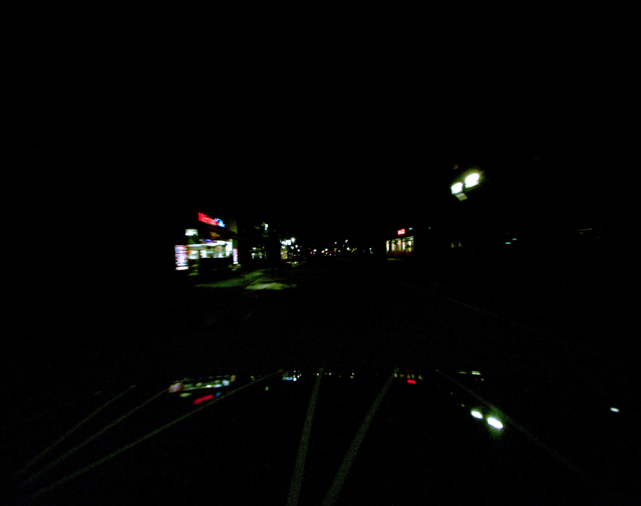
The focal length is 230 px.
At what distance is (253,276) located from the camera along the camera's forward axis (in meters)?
17.5

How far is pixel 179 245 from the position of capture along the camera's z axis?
11.4 m

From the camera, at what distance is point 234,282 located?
13917 millimetres

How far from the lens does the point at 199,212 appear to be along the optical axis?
13.4 m

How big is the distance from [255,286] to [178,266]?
380 centimetres

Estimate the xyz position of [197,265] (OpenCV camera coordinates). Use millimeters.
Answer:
(-7208, 610, 13065)

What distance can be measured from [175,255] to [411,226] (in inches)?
547

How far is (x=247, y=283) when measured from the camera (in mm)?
13184

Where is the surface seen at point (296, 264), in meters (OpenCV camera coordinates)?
(-2.79, 1.05, 24.90)

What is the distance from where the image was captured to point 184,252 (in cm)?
1170

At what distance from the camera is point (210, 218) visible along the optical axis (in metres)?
14.6

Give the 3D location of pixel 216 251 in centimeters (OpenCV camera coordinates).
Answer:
(-865, -30, 1851)

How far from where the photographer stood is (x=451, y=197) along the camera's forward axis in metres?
22.8

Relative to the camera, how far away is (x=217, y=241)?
15700 mm
